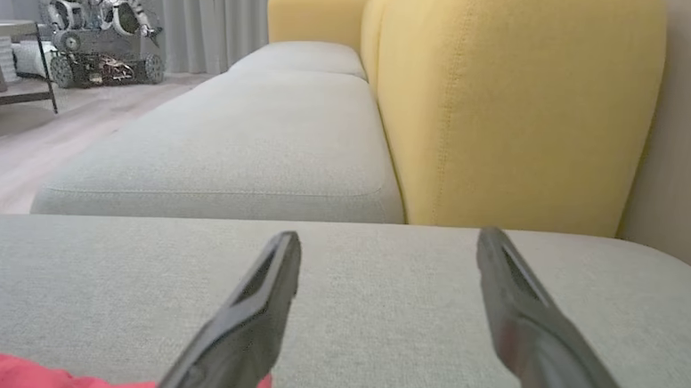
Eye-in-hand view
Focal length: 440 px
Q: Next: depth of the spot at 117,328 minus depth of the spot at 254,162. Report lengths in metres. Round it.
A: -0.40 m
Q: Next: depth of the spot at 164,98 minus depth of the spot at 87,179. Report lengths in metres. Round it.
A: 2.17 m
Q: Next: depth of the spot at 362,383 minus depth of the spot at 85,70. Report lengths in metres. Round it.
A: -2.82 m
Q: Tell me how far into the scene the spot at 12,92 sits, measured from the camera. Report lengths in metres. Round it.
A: 2.86 m
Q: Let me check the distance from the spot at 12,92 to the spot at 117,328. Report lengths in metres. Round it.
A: 3.26 m
